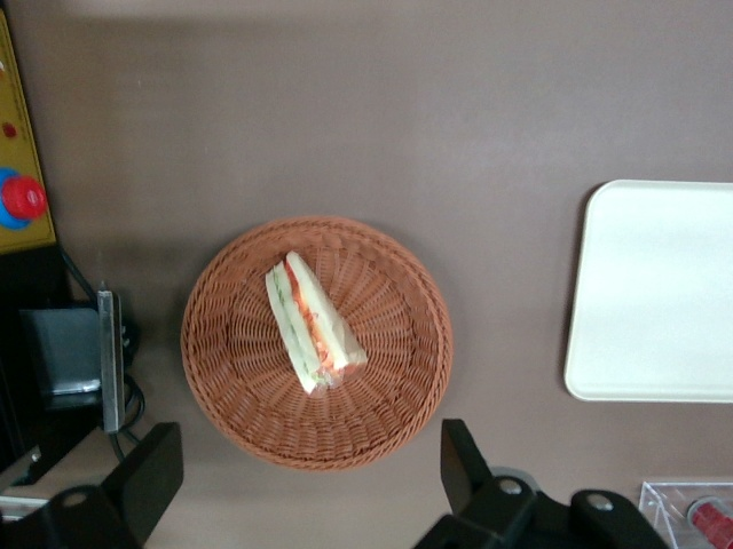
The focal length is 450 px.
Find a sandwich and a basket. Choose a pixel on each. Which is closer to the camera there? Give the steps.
Sandwich: pixel (312, 327), depth ~ 42.7 cm
Basket: pixel (395, 390), depth ~ 53.5 cm
Compare the depths: 42.7 < 53.5
Answer: sandwich
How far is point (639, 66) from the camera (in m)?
0.471
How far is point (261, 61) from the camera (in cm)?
46.7
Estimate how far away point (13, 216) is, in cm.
42.1
